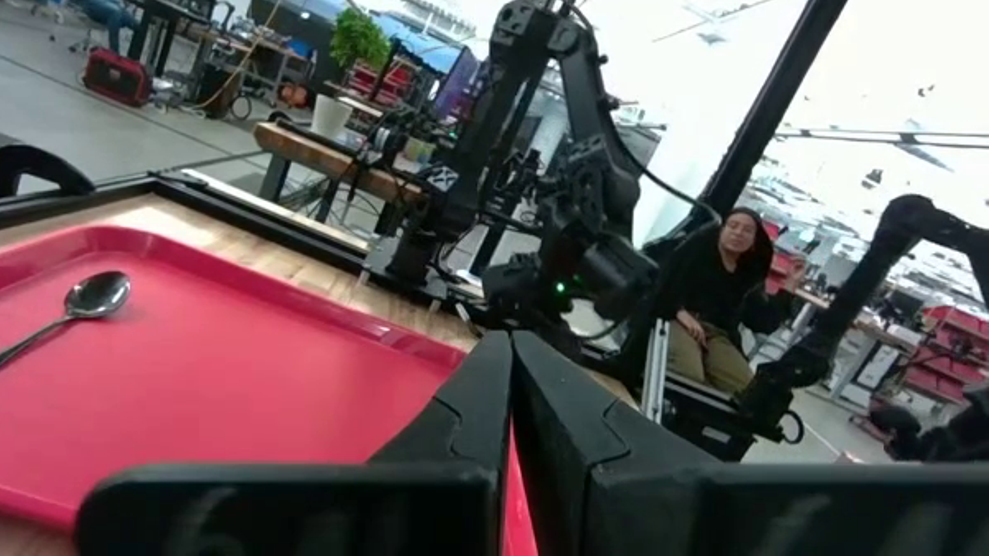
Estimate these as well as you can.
Looking at the image, how far left or right of the fingertips is the glossy red plastic tray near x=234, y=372 in inches?

left by 8.0

Should the TCP slide left or right to align with the spoon?

left

Tell me how much farther the gripper must advance to line up with the glossy red plastic tray. Answer in inches. Just the number.

11.1

